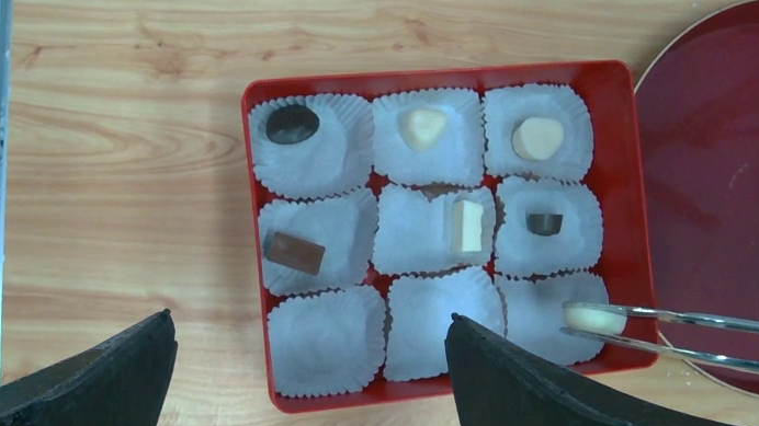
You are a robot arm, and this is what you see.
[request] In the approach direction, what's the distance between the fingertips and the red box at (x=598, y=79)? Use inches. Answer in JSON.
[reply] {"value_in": 8.7}
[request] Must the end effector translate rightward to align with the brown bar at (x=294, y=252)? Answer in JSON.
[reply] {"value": false}
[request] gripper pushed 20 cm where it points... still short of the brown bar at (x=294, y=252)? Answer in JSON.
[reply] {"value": false}
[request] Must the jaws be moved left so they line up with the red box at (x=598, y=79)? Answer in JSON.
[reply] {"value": false}
